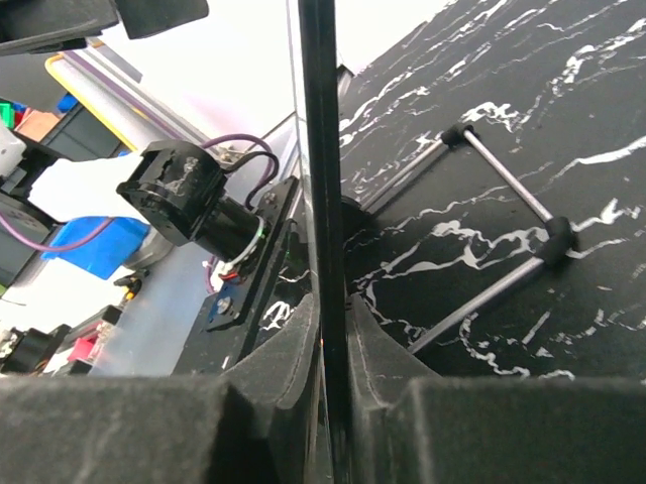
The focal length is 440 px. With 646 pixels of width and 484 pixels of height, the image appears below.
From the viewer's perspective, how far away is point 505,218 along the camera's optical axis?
0.238 m

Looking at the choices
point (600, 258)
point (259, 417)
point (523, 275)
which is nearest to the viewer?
point (259, 417)

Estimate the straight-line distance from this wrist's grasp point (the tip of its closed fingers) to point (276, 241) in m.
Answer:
0.321

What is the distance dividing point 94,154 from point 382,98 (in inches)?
91.50

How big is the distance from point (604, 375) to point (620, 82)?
16.7 centimetres

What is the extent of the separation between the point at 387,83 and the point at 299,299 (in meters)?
0.276

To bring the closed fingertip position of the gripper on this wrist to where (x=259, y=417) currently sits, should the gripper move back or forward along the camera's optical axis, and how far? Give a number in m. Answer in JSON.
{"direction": "back", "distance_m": 0.103}

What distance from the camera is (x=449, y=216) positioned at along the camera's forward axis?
27.4 centimetres

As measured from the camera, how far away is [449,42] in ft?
1.397

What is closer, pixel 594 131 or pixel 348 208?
pixel 594 131

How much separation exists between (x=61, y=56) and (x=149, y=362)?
0.497 meters

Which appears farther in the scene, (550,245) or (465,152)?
(465,152)

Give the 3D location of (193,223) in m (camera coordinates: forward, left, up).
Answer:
(0.421, 0.123, 0.018)

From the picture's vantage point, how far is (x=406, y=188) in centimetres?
33.2

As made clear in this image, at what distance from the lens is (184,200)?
40.2cm

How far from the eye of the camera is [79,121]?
2351 millimetres

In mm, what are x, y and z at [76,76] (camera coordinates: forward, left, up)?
(693, 384, 259)

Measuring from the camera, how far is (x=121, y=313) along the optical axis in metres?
0.817

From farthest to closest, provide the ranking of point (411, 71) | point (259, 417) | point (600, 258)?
point (411, 71) > point (600, 258) > point (259, 417)

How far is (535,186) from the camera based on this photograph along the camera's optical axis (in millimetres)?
234

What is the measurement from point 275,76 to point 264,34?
0.065 meters

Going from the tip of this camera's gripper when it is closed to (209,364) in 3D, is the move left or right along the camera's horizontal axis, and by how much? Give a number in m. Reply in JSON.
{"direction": "left", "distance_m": 0.104}

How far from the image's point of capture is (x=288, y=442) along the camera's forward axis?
0.219 ft

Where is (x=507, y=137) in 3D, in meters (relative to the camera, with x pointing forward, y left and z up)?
(0.275, -0.118, 0.067)

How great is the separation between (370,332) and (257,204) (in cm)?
50.7

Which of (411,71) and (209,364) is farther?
(411,71)

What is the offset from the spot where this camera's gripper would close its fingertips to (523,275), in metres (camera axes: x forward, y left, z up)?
(0.057, -0.099, 0.003)
